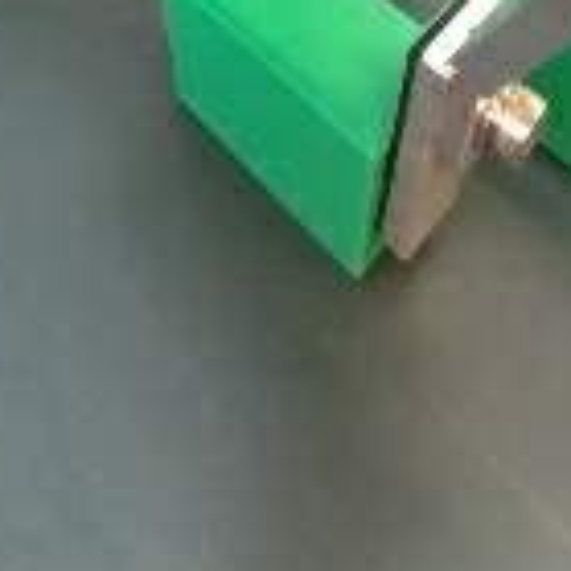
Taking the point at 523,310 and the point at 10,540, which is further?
the point at 523,310

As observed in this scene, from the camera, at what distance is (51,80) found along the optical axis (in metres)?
0.17

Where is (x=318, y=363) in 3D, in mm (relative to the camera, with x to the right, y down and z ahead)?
(7, 12, 133)

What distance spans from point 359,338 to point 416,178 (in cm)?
2.8

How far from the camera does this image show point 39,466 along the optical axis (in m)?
0.12

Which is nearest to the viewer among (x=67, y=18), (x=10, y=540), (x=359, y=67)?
(x=10, y=540)

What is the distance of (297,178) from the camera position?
5.80 inches

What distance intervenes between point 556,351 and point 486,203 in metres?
0.03

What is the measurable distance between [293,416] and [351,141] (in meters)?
0.04

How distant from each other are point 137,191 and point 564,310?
9.8 centimetres

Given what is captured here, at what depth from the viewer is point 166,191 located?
0.15 m

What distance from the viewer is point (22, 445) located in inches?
4.88

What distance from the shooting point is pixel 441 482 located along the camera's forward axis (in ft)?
0.41

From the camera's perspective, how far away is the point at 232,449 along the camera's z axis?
0.12m

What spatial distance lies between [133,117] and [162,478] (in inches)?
2.86

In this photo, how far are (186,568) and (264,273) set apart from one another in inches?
1.95

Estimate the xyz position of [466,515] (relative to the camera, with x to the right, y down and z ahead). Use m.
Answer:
(0.033, 0.031, 0.121)

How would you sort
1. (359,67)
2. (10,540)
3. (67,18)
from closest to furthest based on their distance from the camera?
(10,540), (359,67), (67,18)

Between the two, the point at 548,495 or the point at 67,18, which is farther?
the point at 67,18

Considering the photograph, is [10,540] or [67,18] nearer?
[10,540]

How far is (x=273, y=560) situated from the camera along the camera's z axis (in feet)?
0.38

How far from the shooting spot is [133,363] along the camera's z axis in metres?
0.13

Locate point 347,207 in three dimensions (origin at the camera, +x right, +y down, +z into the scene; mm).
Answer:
(13, -13, 142)
